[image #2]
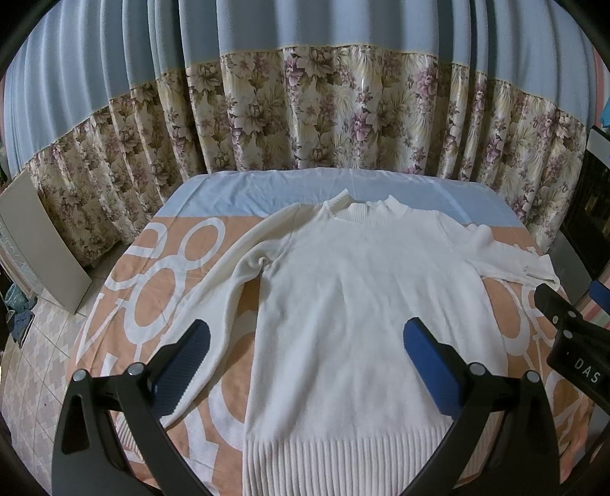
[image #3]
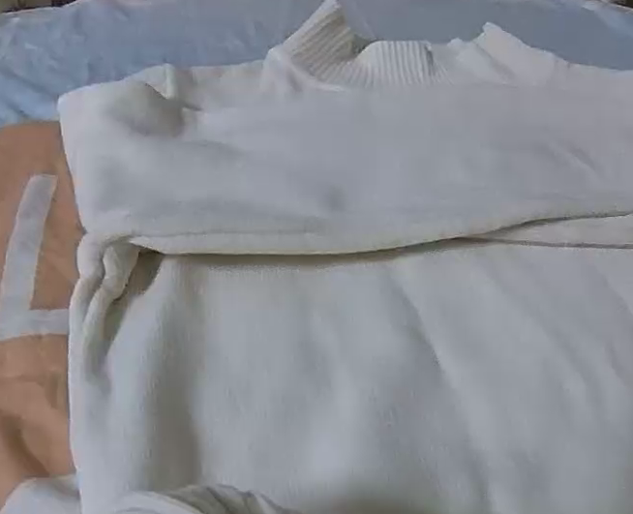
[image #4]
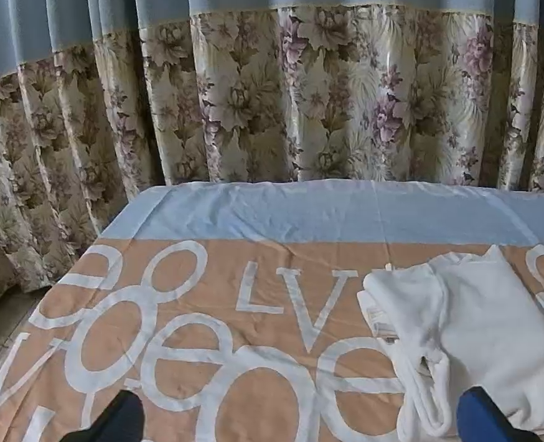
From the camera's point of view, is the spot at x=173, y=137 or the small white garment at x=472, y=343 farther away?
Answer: the spot at x=173, y=137
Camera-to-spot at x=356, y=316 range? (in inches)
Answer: roughly 17.4in
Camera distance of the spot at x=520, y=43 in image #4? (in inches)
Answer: roughly 27.6in
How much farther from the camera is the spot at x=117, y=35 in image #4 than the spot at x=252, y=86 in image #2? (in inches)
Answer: 7.9in
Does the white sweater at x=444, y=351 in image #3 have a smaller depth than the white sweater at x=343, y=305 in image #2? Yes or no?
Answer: yes
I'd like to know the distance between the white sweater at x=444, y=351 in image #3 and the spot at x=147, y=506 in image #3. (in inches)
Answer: roughly 4.7in
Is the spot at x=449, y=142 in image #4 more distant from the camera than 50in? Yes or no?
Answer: no
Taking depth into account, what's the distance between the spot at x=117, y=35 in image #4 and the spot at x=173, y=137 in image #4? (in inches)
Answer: roughly 12.8in
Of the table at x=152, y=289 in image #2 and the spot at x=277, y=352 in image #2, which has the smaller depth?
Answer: the spot at x=277, y=352 in image #2
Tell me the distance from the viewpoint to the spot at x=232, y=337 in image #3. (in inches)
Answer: roughly 7.8in
